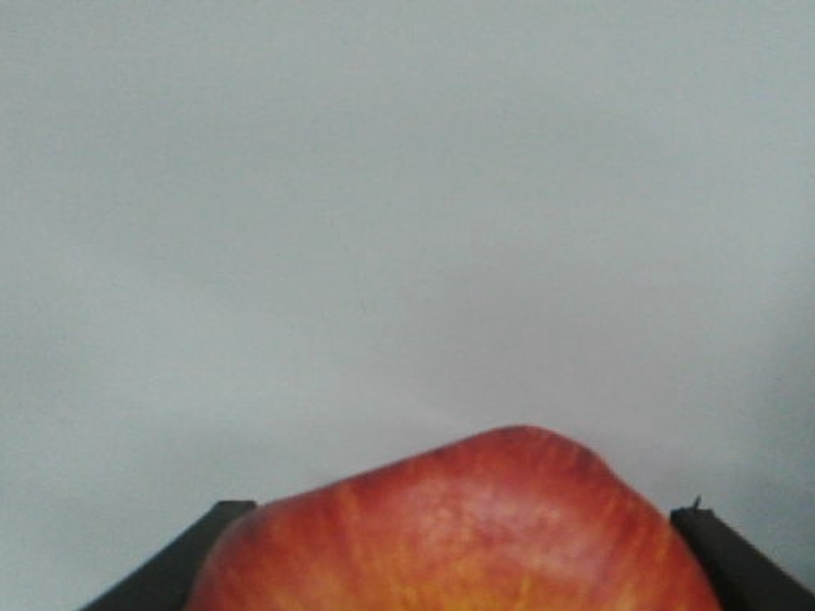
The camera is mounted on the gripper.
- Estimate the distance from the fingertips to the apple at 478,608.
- approximately 3.9 cm
